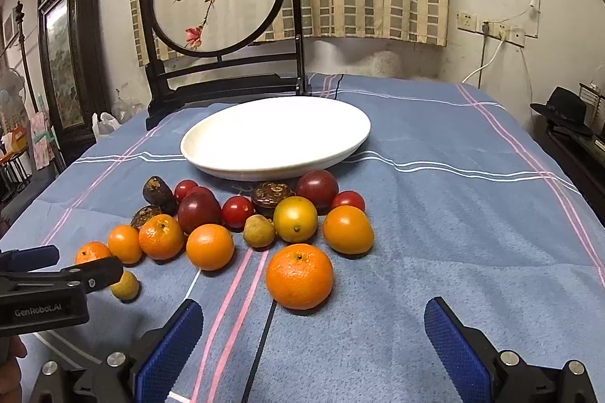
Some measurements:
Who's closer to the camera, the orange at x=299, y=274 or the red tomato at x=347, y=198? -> The nearer one is the orange.
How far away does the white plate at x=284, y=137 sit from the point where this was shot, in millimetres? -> 382 mm, roughly.
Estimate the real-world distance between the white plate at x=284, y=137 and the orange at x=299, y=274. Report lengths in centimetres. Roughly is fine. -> approx 27 cm
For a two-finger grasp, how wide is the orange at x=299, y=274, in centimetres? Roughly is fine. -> 4 cm, roughly.
